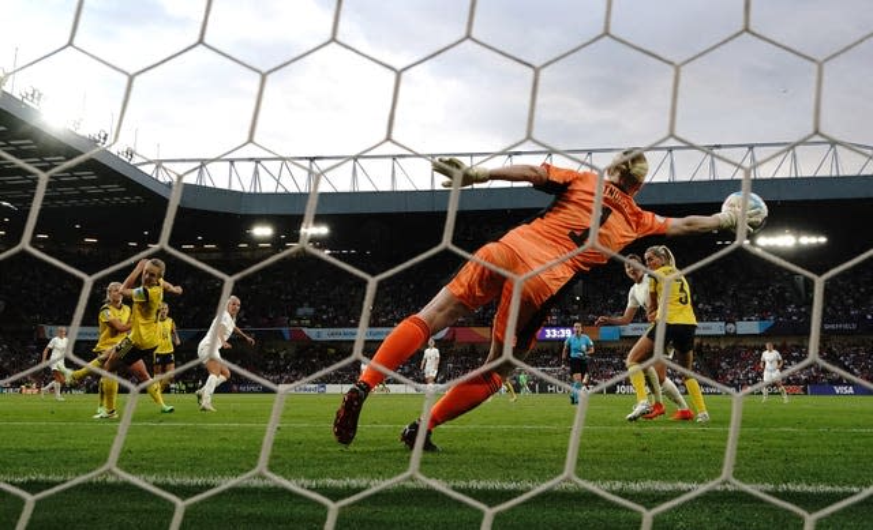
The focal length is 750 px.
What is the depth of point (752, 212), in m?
3.085
